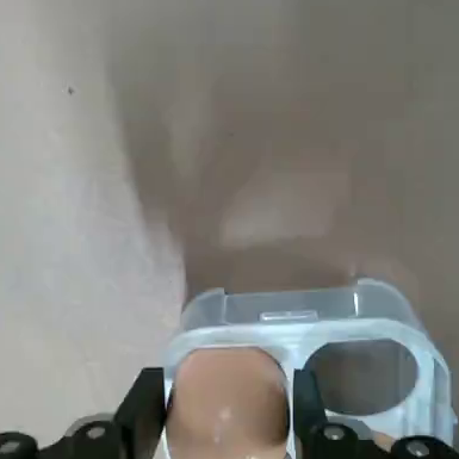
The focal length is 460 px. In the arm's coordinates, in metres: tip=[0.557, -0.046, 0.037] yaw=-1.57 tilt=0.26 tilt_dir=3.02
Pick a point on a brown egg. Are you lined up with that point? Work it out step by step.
Brown egg: at (227, 414)
Spot straight below the gripper: (230, 391)
Gap right in the picture ≈ 0.001 m
Gap up in the picture ≈ 0.007 m (measured parallel to the ground, though from here the point appears below the landing spot)
Picture right, in the arm's axes = (cos(yaw), sin(yaw)) = (cos(-1.57), sin(-1.57)) = (0.001, -1.000)
Picture up, in the arm's axes = (-sin(yaw), cos(yaw)) = (1.000, 0.001)
Move = gap right * picture right + gap up * picture up = 0.001 * (0.001, -1.000) + 0.007 * (1.000, 0.001) = (0.007, -0.001) m
Goal = tip + move = (0.557, -0.046) + (0.007, -0.001) = (0.564, -0.047) m
Distance to move = sqrt(0.007^2 + (-0.001)^2) = 0.007 m
Lined up (within 0.02 m)? 0.007 < 0.02, so yes
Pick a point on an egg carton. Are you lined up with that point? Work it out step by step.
Egg carton: at (291, 323)
Spot straight below the gripper: (230, 391)
Gap right in the picture ≈ 0.021 m
Gap up in the picture ≈ 0.020 m
Picture right, in the arm's axes = (cos(yaw), sin(yaw)) = (cos(-1.57), sin(-1.57)) = (0.001, -1.000)
Picture up, in the arm's axes = (-sin(yaw), cos(yaw)) = (1.000, 0.001)
Move = gap right * picture right + gap up * picture up = 0.021 * (0.001, -1.000) + 0.020 * (1.000, 0.001) = (0.020, -0.021) m
Goal = tip + move = (0.557, -0.046) + (0.020, -0.021) = (0.577, -0.067) m
Distance to move = sqrt(0.020^2 + (-0.021)^2) = 0.029 m
Lined up (within 0.02 m)? 0.029 >= 0.02, so no
